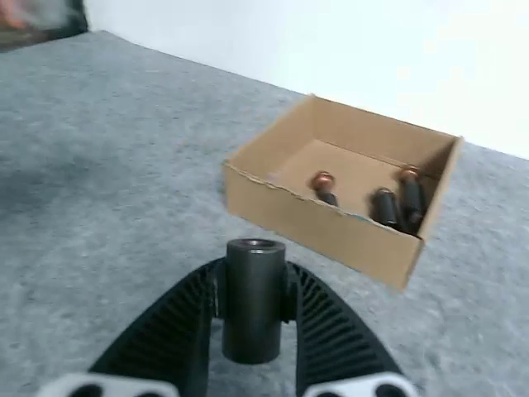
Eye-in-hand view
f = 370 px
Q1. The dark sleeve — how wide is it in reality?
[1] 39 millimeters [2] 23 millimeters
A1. [2] 23 millimeters

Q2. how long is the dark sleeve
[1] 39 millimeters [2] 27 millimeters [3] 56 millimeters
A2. [1] 39 millimeters

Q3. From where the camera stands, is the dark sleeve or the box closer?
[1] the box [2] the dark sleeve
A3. [2] the dark sleeve

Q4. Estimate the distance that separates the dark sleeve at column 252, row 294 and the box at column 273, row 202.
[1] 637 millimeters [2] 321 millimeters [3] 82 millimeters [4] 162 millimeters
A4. [4] 162 millimeters

